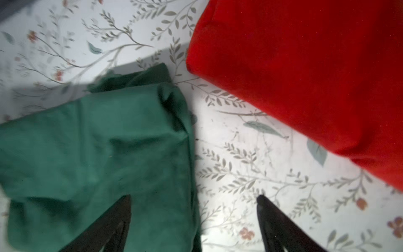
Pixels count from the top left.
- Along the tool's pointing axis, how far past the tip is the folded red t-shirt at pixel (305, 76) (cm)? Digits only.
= 3.7
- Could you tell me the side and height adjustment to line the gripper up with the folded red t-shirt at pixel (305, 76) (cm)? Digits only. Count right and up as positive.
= 7.7, 7.1
